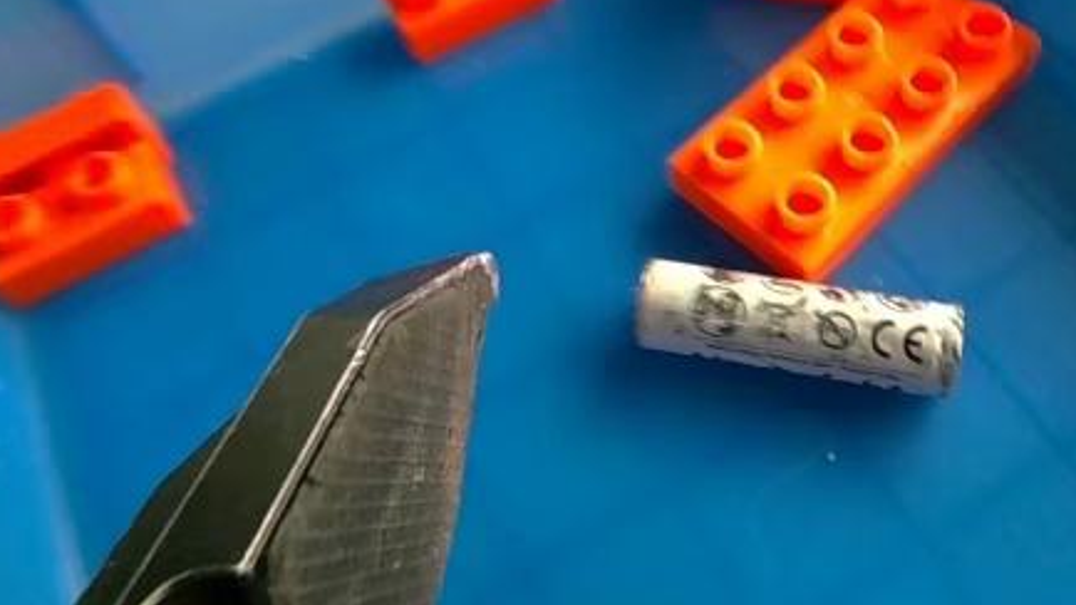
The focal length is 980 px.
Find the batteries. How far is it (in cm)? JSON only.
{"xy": [802, 328], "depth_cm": 15.2}
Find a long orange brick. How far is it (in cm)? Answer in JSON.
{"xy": [851, 117], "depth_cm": 17.7}
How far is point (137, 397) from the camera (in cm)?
16.8
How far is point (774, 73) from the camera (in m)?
0.179
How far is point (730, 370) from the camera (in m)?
0.164
